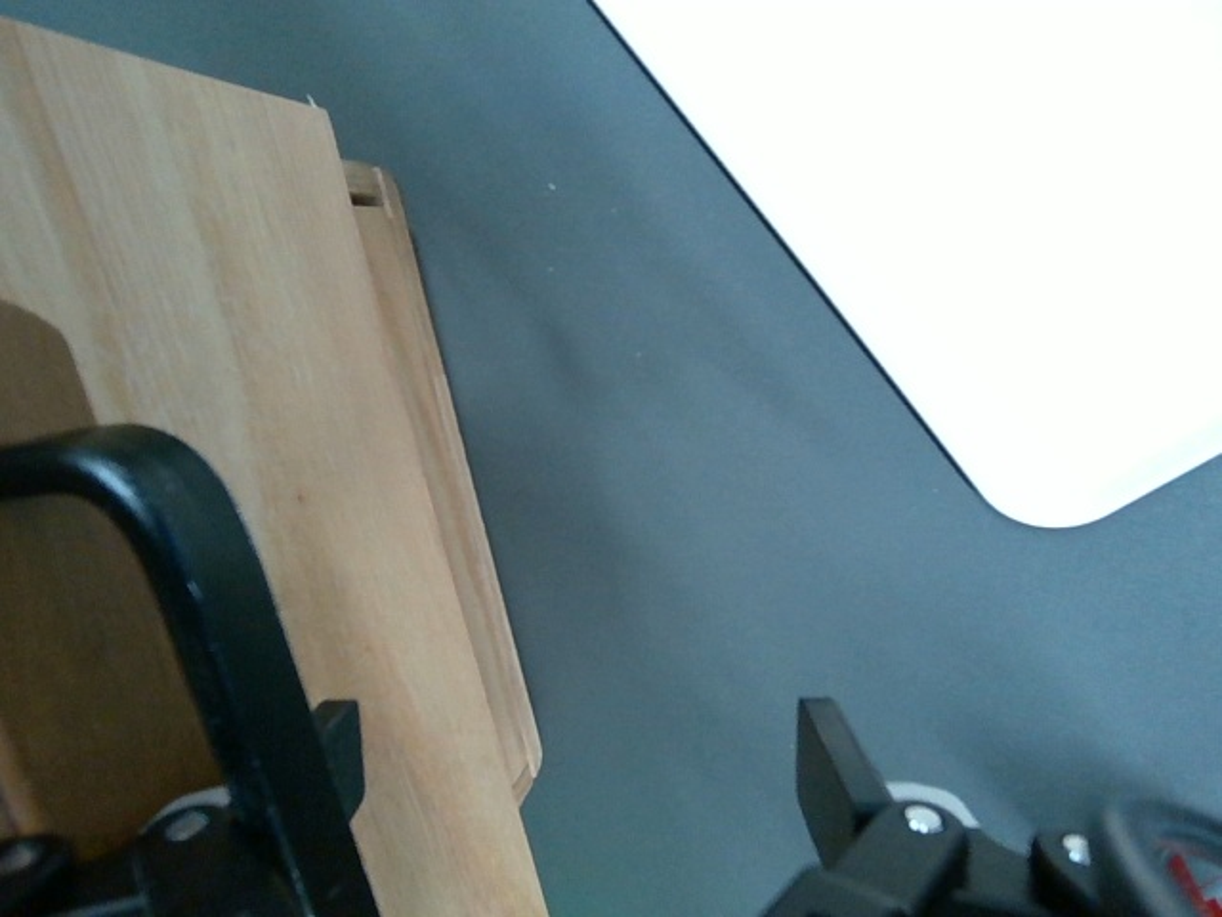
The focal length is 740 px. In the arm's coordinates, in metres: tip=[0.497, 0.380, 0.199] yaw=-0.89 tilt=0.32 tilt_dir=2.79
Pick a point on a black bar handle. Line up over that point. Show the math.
Black bar handle: pixel (210, 574)
Spot straight below the gripper: (725, 441)
Offset right in the picture ≈ -0.026 m
Offset up in the picture ≈ 0.056 m (measured parallel to the ground, though from here the point appears below the landing spot)
Picture right, in the arm's axes = (cos(yaw), sin(yaw)) = (cos(-0.89), sin(-0.89)) = (0.629, -0.777)
Picture up, in the arm's axes = (-sin(yaw), cos(yaw)) = (0.777, 0.629)
Move = offset right · picture right + offset up · picture up = -0.026 · (0.629, -0.777) + 0.056 · (0.777, 0.629) = (0.027, 0.055) m
Goal = tip + move = (0.497, 0.380) + (0.027, 0.055) = (0.524, 0.435) m
Distance to move = √(0.027² + 0.055²) = 0.061 m
Lined up before moving (within 0.02 m)? 0.061 ≥ 0.02, so no
